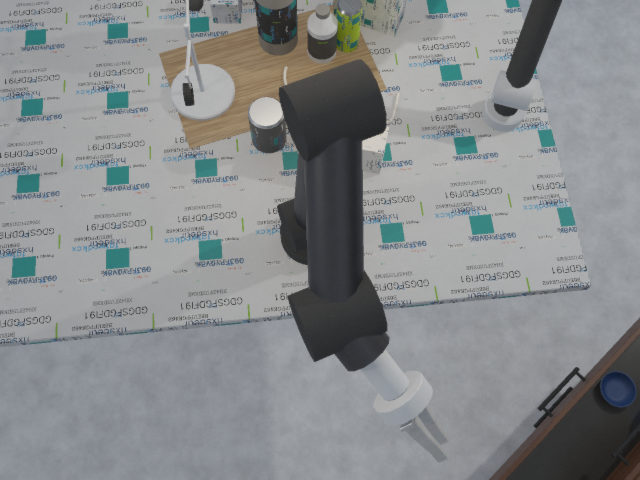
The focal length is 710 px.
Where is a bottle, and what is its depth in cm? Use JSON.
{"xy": [322, 35], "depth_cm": 148.6}
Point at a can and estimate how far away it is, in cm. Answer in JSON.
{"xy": [267, 125], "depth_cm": 139.3}
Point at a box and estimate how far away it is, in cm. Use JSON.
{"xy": [226, 11], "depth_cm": 157.8}
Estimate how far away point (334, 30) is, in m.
1.490
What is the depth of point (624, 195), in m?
2.320
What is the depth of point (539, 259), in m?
1.415
